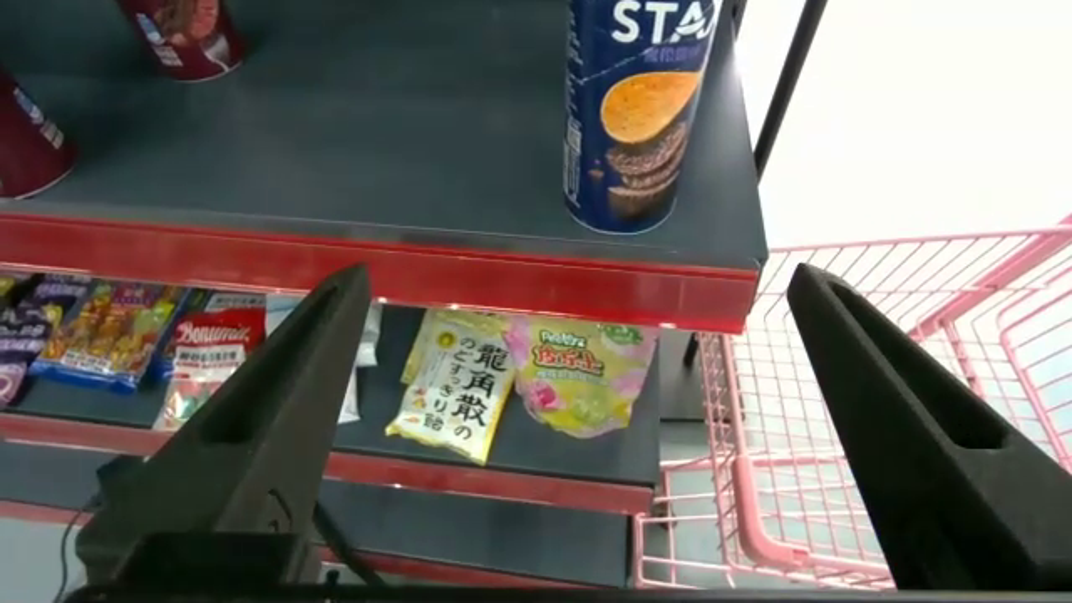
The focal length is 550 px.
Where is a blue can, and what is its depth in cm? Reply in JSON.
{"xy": [639, 41], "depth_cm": 21.3}
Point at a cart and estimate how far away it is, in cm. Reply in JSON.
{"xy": [974, 290], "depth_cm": 63.9}
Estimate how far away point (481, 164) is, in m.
0.35
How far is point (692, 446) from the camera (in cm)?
117.2
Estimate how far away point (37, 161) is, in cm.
34.3
